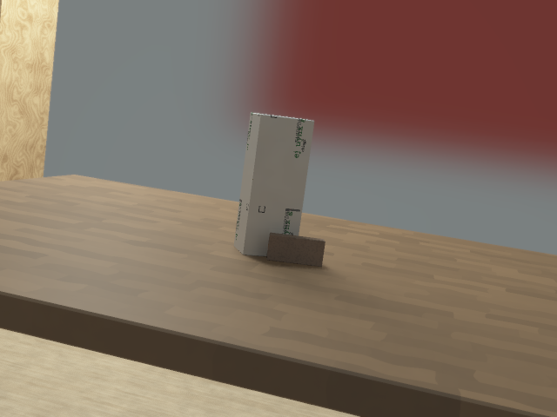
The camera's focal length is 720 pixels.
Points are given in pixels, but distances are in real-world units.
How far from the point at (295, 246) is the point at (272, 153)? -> 4 inches
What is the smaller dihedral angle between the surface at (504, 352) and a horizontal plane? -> 0°
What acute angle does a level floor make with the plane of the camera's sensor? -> 83°
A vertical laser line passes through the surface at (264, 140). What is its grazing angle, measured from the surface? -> 0°
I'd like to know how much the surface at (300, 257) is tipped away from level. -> 90°
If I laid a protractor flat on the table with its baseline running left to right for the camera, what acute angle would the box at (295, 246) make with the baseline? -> 2°
